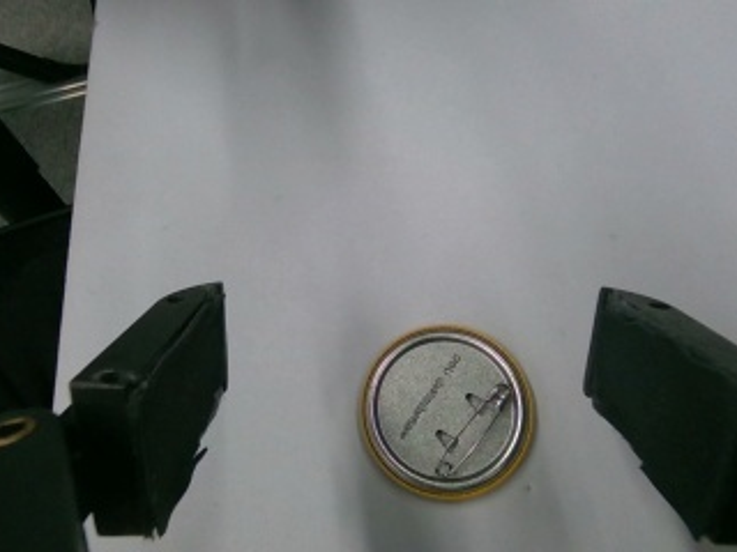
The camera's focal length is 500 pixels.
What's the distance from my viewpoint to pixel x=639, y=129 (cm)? 15.8 cm
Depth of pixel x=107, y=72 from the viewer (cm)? 20.8 cm
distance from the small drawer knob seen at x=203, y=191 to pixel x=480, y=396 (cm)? I can't see the small drawer knob here.
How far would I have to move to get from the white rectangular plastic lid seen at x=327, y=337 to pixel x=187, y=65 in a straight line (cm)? I can't find the white rectangular plastic lid in this picture.
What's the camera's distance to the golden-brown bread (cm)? The camera can't see the golden-brown bread from here.
